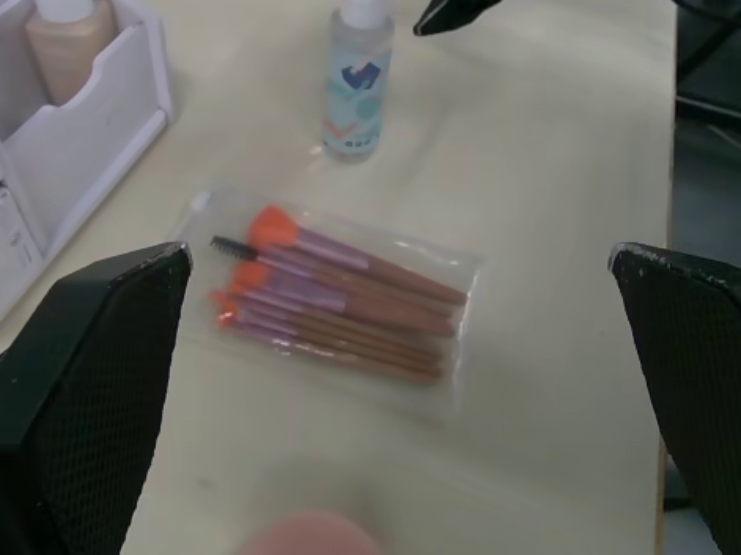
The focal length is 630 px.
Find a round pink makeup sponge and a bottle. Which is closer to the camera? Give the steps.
Round pink makeup sponge: pixel (315, 554), depth ≈ 20.3 cm
Bottle: pixel (364, 24), depth ≈ 28.8 cm
Compare the depths: 20.3 < 28.8
Closer to the camera: round pink makeup sponge
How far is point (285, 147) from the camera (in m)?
0.353
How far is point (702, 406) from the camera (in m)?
0.076
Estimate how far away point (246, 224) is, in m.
0.312
